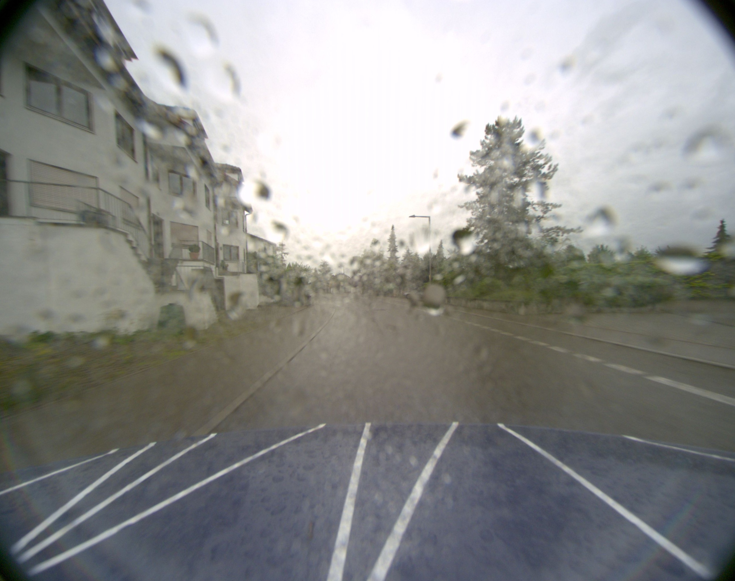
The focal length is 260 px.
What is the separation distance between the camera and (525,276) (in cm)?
1763

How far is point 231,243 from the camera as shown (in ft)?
66.9

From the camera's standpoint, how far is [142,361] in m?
5.76

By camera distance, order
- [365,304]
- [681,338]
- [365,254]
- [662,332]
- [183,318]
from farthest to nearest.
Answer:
[365,254] → [365,304] → [183,318] → [662,332] → [681,338]

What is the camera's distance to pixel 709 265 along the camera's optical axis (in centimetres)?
1593

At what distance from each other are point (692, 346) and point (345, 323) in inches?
445

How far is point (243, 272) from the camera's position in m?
20.0

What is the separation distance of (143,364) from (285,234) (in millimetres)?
20102

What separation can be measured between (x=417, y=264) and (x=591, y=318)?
30510 mm

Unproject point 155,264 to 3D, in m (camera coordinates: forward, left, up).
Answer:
(9.30, 7.68, 1.04)

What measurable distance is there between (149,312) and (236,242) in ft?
42.7

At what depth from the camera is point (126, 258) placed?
779cm

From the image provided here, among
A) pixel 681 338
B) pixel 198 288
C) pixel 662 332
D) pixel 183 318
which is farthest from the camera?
pixel 198 288

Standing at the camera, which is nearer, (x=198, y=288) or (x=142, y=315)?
(x=142, y=315)

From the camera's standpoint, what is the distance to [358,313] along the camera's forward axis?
731 inches

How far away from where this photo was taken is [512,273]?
65.1 feet

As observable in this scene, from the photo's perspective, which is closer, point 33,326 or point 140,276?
point 33,326

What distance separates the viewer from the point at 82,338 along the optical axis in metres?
6.53

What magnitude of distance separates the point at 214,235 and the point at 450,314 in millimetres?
15400

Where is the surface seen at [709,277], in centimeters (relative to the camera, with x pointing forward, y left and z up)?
(1593, -2099, 98)

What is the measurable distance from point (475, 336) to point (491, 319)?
395 cm

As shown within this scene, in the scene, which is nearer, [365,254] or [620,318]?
[620,318]

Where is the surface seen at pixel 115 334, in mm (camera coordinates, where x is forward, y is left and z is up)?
(6916, 6783, -1093)
